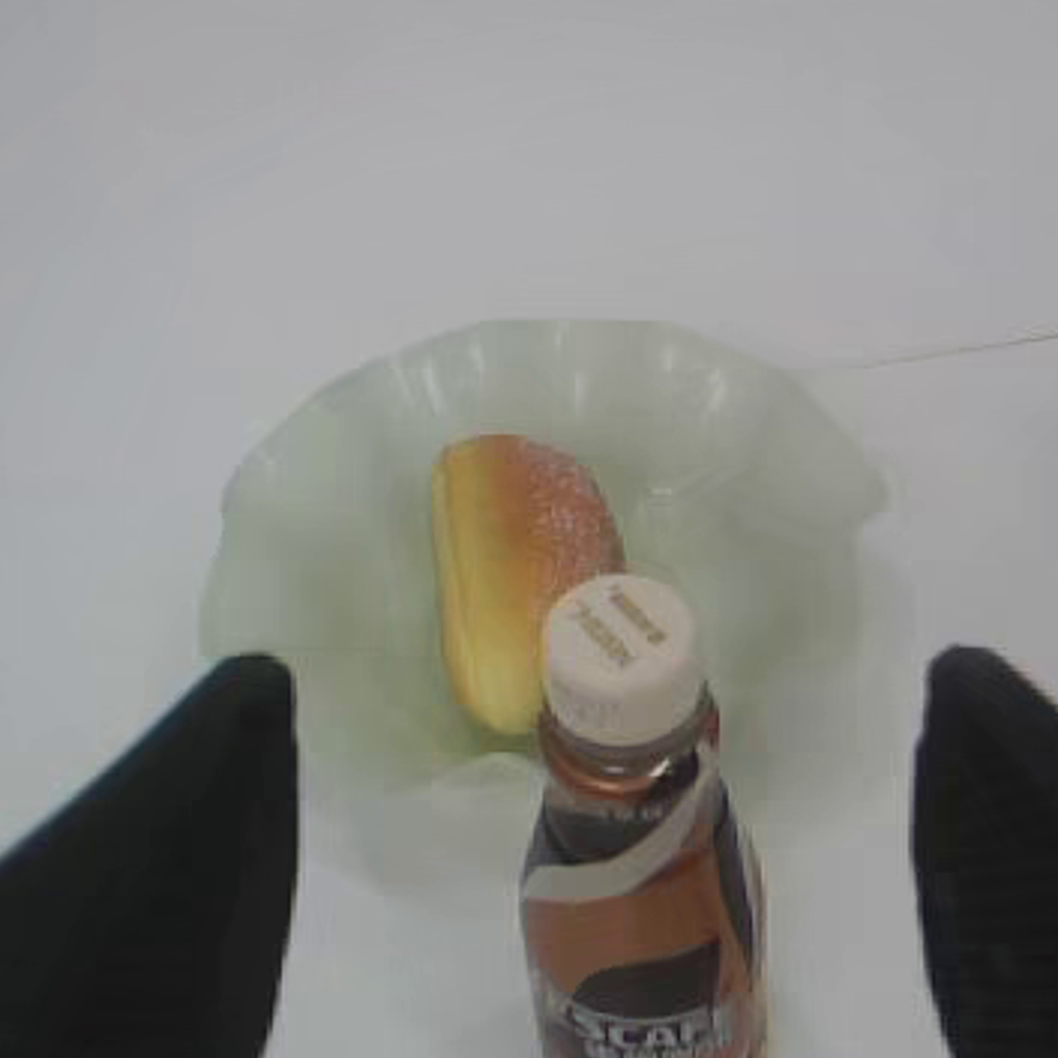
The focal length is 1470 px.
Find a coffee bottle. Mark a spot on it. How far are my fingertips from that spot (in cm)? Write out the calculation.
Where the fingertips would meet: pixel (604, 756), depth ≈ 12.0 cm
Coffee bottle: pixel (639, 879), depth ≈ 30.5 cm
Ahead = object depth - fingertip depth = 30.5 - 12.0 = 18.5 cm
Right of the fingertips ≈ 1.1 cm
Down from the fingertips ≈ 7.4 cm
Distance = sqrt(ahead^2 + right^2 + down^2) = sqrt(18.5^2 + 1.1^2 + 7.4^2) = 20.0 cm
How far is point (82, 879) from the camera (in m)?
0.084
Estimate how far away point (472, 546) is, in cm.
45.5
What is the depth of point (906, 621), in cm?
49.3
